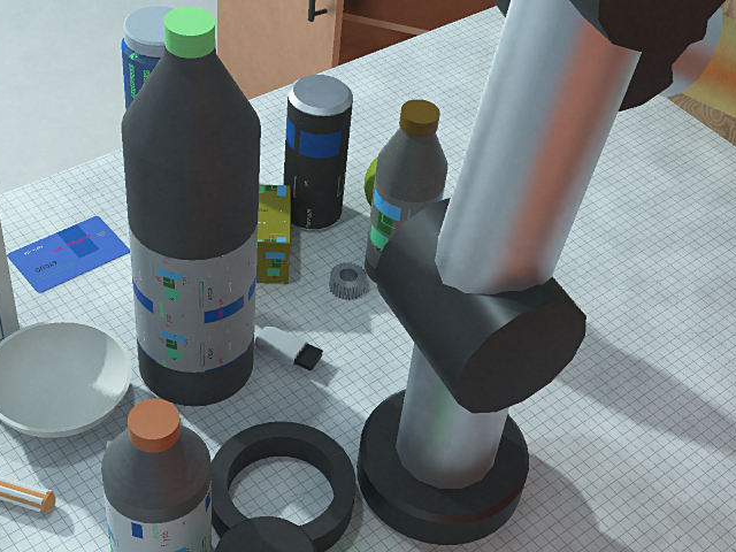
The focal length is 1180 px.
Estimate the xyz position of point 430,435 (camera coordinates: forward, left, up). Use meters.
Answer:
(0.783, -0.042, -0.106)

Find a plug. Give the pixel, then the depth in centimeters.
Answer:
(288, 347), 92.5 centimeters

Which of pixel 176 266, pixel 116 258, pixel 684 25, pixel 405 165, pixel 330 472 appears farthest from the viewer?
pixel 116 258

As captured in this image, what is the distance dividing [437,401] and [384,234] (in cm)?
23.2

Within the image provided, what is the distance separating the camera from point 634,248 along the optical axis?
106.0cm

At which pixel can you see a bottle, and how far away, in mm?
(158, 484), 704 mm

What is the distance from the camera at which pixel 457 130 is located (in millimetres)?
1157

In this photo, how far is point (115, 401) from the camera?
0.85 meters

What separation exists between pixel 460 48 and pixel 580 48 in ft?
2.28

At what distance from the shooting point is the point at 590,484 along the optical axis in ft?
2.87

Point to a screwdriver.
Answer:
(5, 489)

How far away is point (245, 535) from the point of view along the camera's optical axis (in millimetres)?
709

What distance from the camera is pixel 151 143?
2.385 feet

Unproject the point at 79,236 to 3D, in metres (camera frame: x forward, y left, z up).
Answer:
(1.007, 0.243, 0.034)

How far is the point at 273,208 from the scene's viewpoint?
0.98m

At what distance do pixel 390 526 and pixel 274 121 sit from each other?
46.3cm

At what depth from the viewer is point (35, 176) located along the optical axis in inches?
91.37

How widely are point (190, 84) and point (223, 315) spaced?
186 millimetres

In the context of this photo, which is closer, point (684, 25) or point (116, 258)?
point (684, 25)

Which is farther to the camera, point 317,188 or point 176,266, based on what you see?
point 317,188

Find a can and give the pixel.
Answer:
(316, 150)
